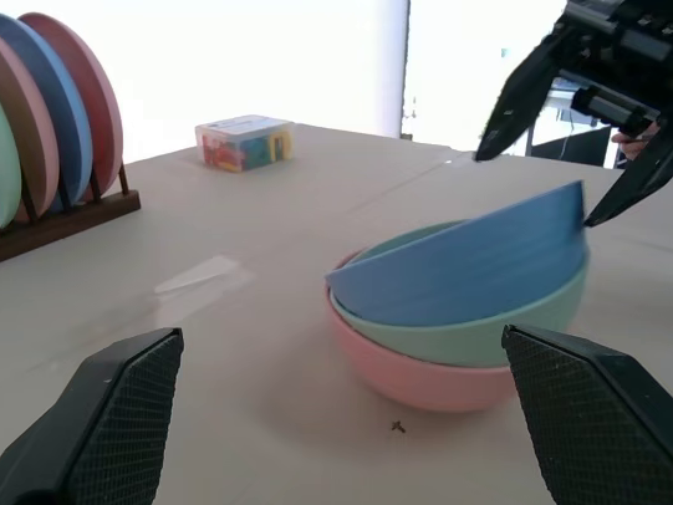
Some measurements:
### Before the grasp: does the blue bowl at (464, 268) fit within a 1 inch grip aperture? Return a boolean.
False

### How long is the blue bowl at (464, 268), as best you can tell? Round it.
5 inches end to end.

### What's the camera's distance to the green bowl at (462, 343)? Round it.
Close to 9 inches.

